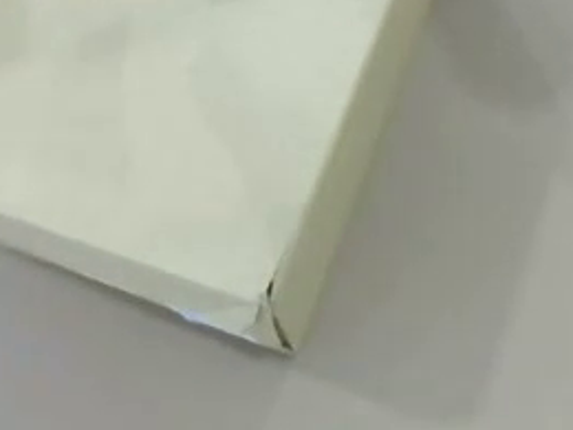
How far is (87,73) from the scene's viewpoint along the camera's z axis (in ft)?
1.290

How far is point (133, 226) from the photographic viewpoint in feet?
1.188

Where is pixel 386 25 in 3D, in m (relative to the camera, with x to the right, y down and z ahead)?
(0.051, -0.099, 0.403)

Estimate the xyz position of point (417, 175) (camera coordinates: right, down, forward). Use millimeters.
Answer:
(80, -25, 485)

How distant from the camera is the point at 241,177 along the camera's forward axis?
1.196 feet

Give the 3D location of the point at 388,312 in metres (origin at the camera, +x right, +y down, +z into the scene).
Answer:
(0.060, 0.056, 0.456)

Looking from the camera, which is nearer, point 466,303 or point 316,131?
point 316,131

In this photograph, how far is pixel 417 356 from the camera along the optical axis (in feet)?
1.460

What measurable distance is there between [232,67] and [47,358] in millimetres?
215

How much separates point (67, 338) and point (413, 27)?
0.291 metres

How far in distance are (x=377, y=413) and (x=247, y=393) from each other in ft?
0.248

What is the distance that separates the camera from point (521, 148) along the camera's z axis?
1.590 ft

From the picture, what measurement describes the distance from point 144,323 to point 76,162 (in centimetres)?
13.0

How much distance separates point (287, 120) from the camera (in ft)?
1.222

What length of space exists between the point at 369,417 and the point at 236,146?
0.174m

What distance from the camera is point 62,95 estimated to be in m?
0.390

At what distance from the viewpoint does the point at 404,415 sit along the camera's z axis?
1.424ft

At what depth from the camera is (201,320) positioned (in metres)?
0.423

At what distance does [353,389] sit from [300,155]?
151 mm

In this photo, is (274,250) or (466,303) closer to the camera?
(274,250)
